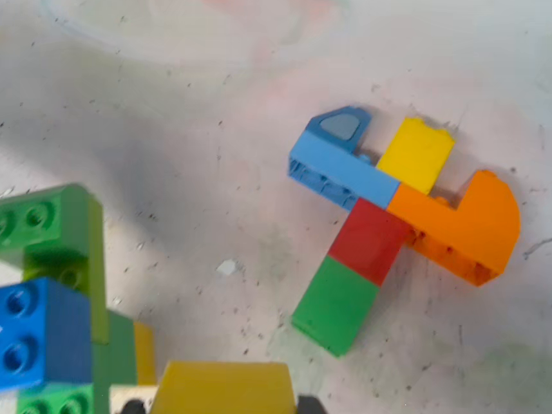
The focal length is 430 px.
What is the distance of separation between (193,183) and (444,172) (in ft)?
0.55

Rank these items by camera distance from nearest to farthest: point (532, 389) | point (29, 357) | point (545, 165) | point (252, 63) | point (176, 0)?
point (29, 357) → point (532, 389) → point (545, 165) → point (252, 63) → point (176, 0)

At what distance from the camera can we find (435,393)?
0.26m

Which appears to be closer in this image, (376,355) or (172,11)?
(376,355)

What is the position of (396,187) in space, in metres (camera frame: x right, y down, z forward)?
(0.068, -0.012, 0.269)

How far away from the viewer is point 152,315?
0.27 meters

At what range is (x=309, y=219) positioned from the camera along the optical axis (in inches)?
11.68

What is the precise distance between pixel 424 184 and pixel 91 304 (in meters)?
0.20

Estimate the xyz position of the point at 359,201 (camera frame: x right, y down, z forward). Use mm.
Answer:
(47, -4, 266)

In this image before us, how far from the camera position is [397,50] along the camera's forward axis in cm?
34.3

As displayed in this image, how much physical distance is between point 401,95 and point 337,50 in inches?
2.33

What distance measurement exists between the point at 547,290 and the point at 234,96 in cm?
22.8

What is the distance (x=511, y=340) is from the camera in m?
0.27

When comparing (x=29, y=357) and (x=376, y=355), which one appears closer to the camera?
(x=29, y=357)

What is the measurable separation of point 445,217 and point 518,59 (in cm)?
15.3

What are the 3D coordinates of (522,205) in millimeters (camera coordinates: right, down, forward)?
(151, -3, 301)

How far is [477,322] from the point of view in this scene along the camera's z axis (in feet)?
0.91

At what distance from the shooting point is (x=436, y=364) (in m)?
0.27

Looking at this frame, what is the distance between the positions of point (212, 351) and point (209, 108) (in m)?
0.16

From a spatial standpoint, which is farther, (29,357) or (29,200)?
(29,200)

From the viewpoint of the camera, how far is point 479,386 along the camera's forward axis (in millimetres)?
265

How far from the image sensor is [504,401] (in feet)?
0.86

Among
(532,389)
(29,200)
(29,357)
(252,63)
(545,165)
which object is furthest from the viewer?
(252,63)
